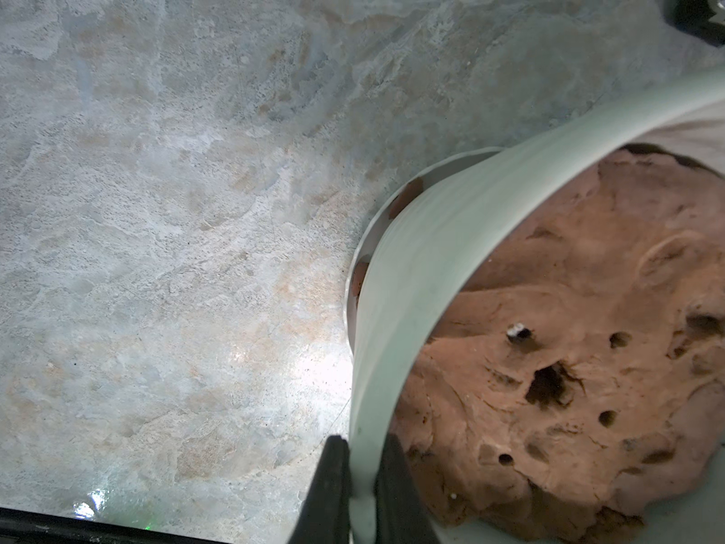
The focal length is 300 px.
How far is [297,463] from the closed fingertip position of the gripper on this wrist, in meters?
0.216

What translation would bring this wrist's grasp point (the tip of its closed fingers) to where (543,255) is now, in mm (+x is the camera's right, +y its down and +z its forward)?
(63, -57, 12)

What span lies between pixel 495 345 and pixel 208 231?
0.213 m

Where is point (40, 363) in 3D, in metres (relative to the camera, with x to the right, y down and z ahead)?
(-0.265, 0.070, 0.249)

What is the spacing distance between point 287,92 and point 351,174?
6.9 centimetres

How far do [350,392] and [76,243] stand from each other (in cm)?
24.0

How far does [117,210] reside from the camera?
22.9 cm

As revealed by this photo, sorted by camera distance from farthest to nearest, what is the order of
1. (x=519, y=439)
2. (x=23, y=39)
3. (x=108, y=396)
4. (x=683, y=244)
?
(x=108, y=396) → (x=23, y=39) → (x=519, y=439) → (x=683, y=244)

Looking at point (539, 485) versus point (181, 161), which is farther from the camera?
point (181, 161)

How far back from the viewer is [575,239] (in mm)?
104

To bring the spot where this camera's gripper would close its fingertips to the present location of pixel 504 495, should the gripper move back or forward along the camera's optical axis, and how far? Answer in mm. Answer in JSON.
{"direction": "forward", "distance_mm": 30}

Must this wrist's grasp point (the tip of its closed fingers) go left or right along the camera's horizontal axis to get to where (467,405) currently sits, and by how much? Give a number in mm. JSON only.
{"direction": "right", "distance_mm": 41}

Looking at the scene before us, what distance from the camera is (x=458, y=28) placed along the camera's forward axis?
0.700 ft

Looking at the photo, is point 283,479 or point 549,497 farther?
point 283,479

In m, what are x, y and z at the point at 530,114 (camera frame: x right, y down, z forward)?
(0.124, -0.108, 0.224)

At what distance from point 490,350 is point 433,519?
2.61 inches

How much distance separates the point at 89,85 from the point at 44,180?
7.4 centimetres

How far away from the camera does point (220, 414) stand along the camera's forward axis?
26.1 cm

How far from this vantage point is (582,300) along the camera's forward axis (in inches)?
4.28

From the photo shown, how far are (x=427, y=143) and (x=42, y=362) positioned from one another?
34.8 centimetres

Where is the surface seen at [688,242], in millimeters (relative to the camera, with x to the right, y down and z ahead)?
(109, -9, 102)

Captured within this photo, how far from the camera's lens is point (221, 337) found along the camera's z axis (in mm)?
248

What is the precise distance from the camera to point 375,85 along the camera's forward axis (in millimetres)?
218

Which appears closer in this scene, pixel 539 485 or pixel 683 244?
pixel 683 244

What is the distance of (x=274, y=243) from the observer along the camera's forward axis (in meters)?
0.236

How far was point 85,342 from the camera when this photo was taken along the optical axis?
0.247 metres

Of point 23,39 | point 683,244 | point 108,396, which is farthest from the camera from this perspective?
point 108,396
